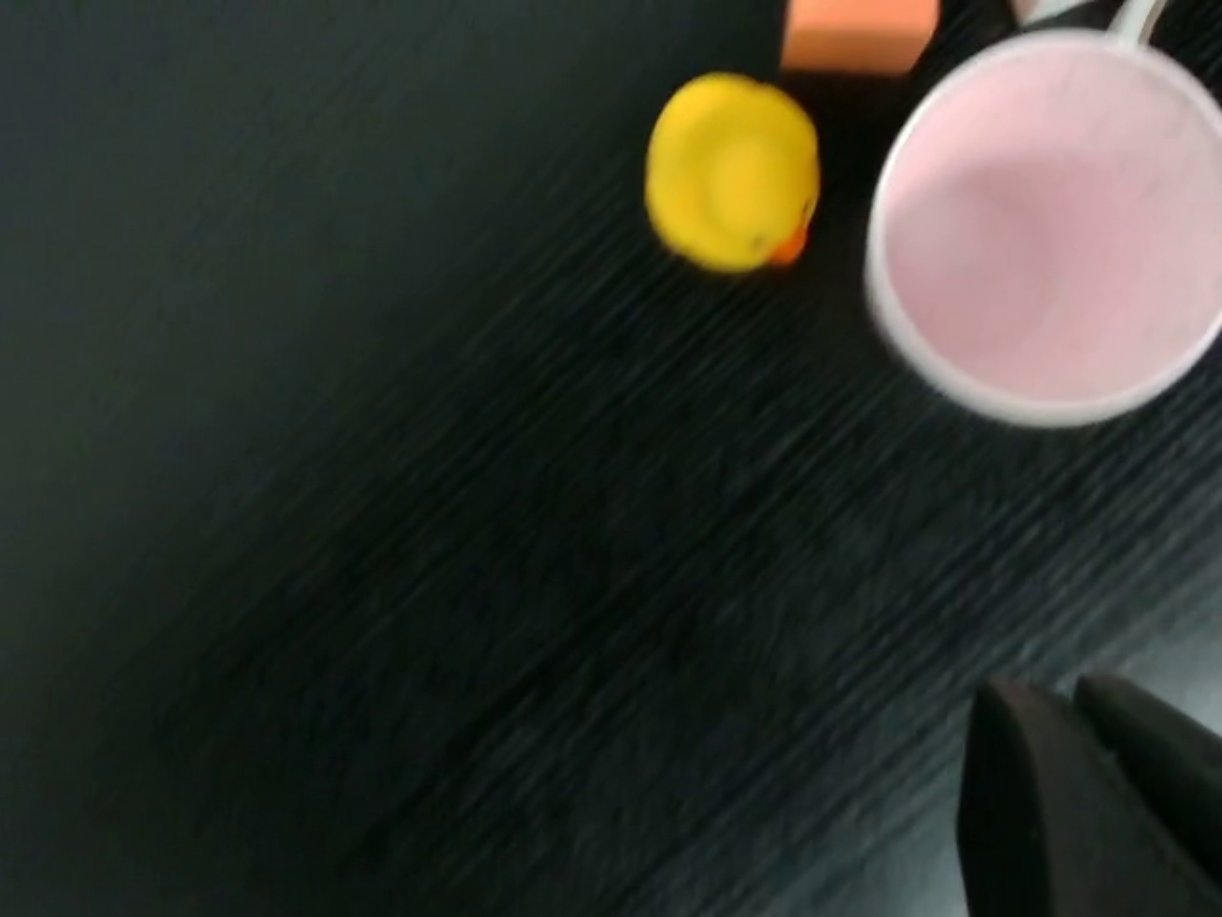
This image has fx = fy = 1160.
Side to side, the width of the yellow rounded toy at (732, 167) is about 0.05 meters.
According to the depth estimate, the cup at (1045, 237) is 0.31 meters from the camera.
